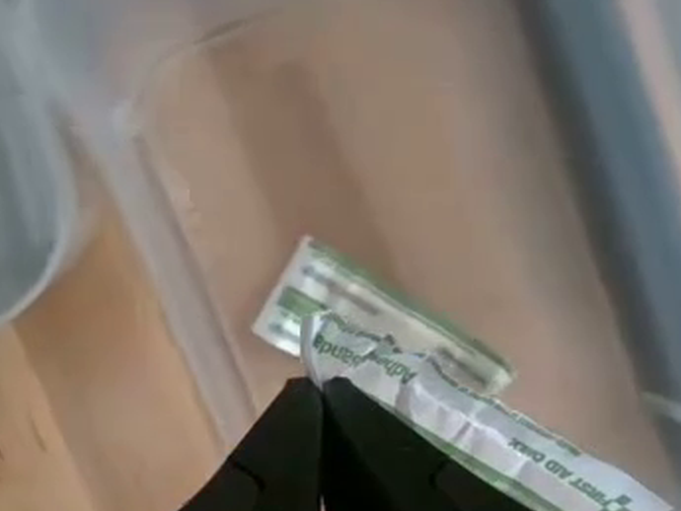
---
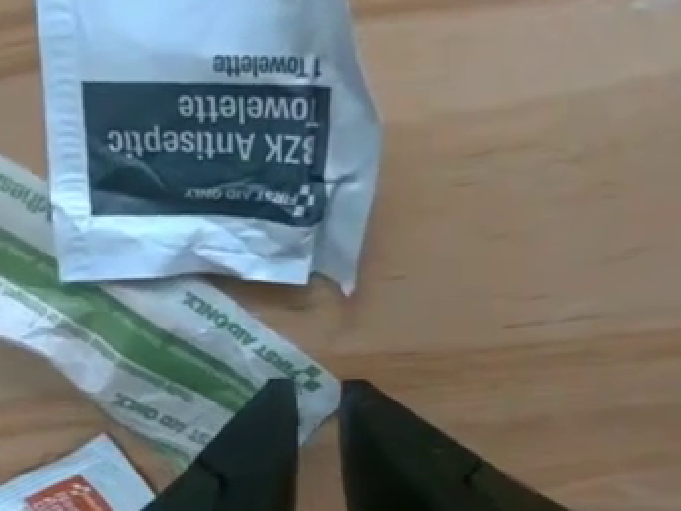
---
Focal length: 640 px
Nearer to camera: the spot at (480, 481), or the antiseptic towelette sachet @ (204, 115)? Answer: Weighing the spot at (480, 481) against the antiseptic towelette sachet @ (204, 115) for camera distance, the nearer is the spot at (480, 481).
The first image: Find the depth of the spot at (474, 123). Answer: The distance between the lens and the spot at (474, 123) is 0.212 meters.
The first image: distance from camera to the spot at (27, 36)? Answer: The spot at (27, 36) has a depth from the camera of 0.182 meters.
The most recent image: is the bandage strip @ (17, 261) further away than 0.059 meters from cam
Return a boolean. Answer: True
